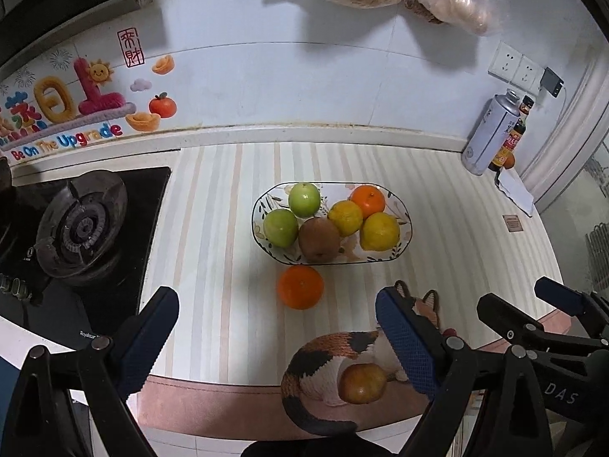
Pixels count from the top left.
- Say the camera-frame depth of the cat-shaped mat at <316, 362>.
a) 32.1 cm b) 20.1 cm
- a)
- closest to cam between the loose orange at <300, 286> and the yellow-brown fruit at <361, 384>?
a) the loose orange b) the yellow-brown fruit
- b)
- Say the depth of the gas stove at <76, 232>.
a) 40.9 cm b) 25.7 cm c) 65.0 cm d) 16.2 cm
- a)
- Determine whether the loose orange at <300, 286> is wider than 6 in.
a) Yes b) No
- b)
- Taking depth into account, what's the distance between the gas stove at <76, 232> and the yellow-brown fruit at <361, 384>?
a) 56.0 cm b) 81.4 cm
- a)
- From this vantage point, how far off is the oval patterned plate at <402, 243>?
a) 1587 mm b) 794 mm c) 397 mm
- c)
